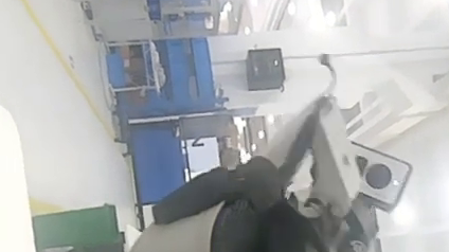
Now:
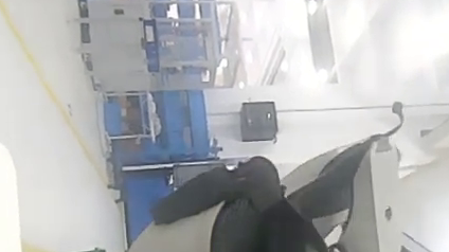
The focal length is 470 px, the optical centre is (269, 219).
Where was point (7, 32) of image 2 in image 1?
out of view
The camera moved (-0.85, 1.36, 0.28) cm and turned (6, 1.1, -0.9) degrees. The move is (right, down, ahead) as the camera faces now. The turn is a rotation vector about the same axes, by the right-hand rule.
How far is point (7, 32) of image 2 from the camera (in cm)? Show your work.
In image 1: out of view, so can't triangulate
Depth by eye ≈ 286.5 cm
